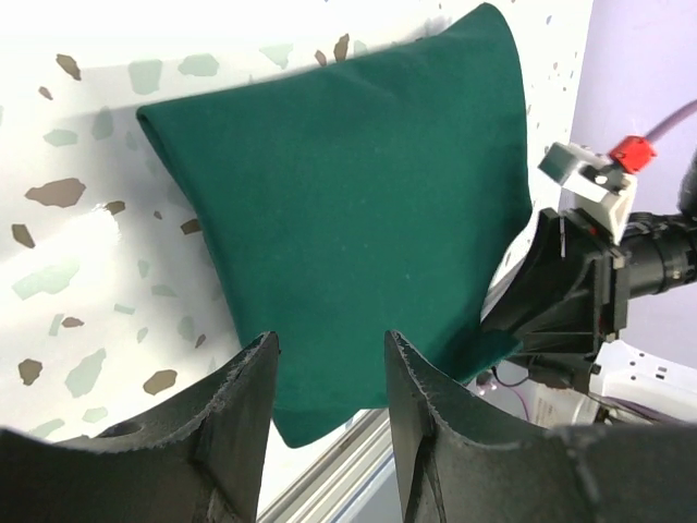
the point at (300, 352) observed depth (centimetres) ... 24.1
camera distance the point at (529, 22) minus the point at (522, 313) (centimetres) ... 12.1
the point at (8, 158) depth estimate (centimetres) ... 15.9
depth of the point at (260, 86) (centimetres) ... 20.6
distance camera to the point at (292, 143) (centimetres) ... 20.6
the point at (292, 143)–the point at (564, 204) distance (centimetres) ... 69.0
